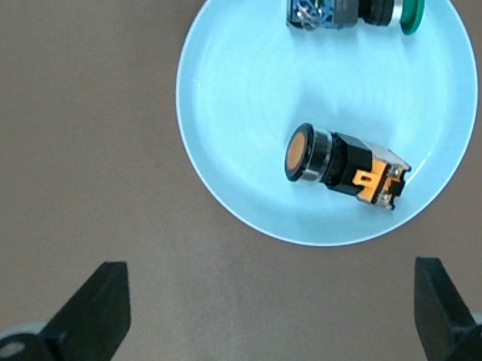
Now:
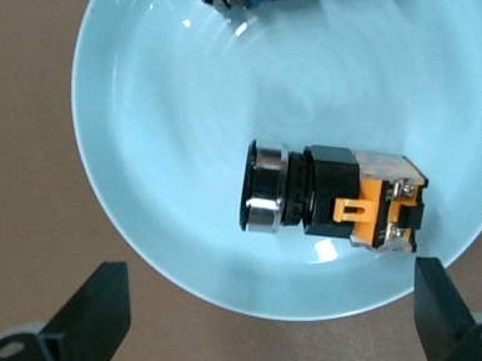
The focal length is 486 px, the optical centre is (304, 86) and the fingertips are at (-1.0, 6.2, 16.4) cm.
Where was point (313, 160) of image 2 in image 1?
[346, 143]
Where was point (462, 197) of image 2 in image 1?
[419, 181]
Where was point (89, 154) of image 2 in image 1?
[182, 112]
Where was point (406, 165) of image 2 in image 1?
[395, 156]
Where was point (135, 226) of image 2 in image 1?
[202, 165]
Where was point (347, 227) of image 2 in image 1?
[358, 189]
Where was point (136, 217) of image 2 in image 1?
[203, 160]
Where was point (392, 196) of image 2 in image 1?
[389, 174]
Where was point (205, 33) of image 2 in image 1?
[274, 41]
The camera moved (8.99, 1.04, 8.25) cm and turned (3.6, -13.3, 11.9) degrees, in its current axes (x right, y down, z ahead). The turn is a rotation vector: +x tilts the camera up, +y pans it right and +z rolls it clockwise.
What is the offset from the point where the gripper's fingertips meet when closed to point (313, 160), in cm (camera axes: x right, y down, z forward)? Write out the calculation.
In image 1: (346, 143)
Lens distortion: small
With the camera's turn undone = (346, 143) rotated by (-3.6, 13.3, -11.9) degrees = (479, 155)
Parallax in x = 479 − 313 = 166 px
Pixels from centre = 479 − 304 = 175 px
Depth = (focal length × move right − pixels from centre × move ahead) / parallax = (486 × 8.99 − 175 × 8.25) / 166 = (4369.14 − 1443.75) / 166 = 2925.39 / 166 = 17.6 cm
Right of the camera = (x − centre x) × depth / focal length = (313 − 304) × 17.6 / 486 = 0.3 cm
Down from the camera = (y − centre y) × depth / focal length = (160 − 86) × 17.6 / 486 = 2.7 cm
From the fingertips = (right, down, depth) − fingertips = (0.3, 2.7, 17.6) − (-1.0, 6.2, 16.4) = (1.3, -3.5, 1.2) cm
Would closing now pinch that exact spot? no
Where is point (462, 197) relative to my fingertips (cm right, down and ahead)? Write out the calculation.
In image 1: (419, 181)
Lens distortion: small
With the camera's turn undone = (419, 181) rotated by (-3.6, 13.3, -11.9) degrees = (573, 182)
Parallax in x = 573 − 462 = 111 px
Pixels from centre = 573 − 304 = 269 px
Depth = (focal length × move right − pixels from centre × move ahead) / parallax = (486 × 8.99 − 269 × 8.25) / 111 = (4369.14 − 2219.25) / 111 = 2149.89 / 111 = 19.4 cm
Right of the camera = (x − centre x) × depth / focal length = (462 − 304) × 19.4 / 486 = 6.3 cm
Down from the camera = (y − centre y) × depth / focal length = (197 − 86) × 19.4 / 486 = 4.4 cm
From the fingertips = (right, down, depth) − fingertips = (6.3, 4.4, 19.4) − (-1.0, 6.2, 16.4) = (7.3, -1.8, 3.0) cm
Would closing now pinch that exact spot? no
